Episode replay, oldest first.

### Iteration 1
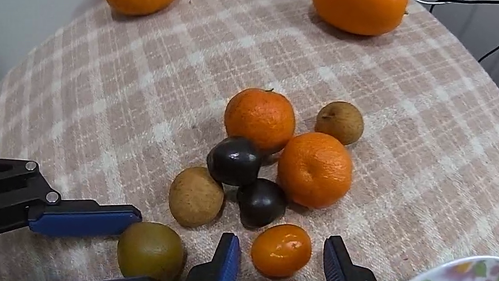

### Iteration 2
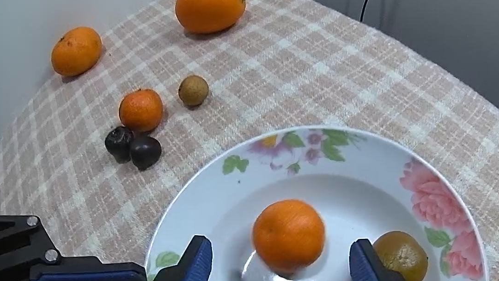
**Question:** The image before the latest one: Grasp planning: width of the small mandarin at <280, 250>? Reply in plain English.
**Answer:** Side to side, the width of the small mandarin at <280, 250> is about 2.9 cm.

